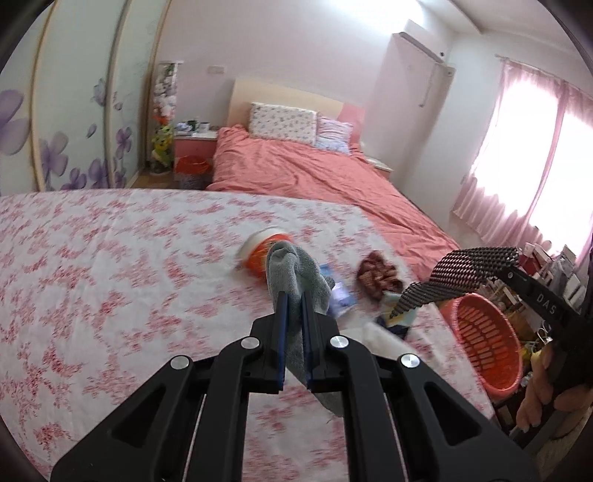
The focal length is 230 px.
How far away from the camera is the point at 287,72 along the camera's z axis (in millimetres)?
1924

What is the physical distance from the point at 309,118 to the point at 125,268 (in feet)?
7.55

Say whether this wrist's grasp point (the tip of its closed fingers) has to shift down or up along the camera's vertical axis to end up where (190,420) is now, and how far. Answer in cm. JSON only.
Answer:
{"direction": "down", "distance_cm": 2.0}

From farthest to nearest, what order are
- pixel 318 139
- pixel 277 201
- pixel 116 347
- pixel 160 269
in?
pixel 318 139 → pixel 277 201 → pixel 160 269 → pixel 116 347

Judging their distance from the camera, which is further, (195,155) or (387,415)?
(195,155)

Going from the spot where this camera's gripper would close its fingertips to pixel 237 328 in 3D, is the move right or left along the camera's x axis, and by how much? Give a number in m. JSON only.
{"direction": "left", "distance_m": 0.067}

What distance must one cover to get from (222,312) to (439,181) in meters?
3.25

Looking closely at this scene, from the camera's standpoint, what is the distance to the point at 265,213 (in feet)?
1.51

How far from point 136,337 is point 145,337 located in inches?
0.42

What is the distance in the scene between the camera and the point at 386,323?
0.29m

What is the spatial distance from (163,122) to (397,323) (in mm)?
2414

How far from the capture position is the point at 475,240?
82.84 inches

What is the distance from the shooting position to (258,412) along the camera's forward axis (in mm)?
173

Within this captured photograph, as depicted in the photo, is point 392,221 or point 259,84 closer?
point 392,221

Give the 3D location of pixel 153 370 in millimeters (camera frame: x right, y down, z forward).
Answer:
(-143, 130, 172)

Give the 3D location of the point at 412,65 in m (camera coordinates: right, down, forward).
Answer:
(1.557, -2.345, 2.050)

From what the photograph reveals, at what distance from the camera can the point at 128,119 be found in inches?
54.02

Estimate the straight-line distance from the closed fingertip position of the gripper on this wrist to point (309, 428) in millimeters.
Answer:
153

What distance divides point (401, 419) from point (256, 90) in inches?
97.38

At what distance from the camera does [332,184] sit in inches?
58.64

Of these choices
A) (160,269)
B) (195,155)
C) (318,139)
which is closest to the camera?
(160,269)

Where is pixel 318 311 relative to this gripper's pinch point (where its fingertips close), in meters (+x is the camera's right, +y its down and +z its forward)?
(0.015, 0.008, 0.005)

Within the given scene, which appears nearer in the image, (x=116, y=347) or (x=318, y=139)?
(x=116, y=347)

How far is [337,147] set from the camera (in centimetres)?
226.5

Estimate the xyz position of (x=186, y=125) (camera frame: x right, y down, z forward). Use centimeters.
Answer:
(-104.2, -111.3, 180.9)

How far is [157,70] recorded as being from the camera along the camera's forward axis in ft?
4.75

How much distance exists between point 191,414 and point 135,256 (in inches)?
12.01
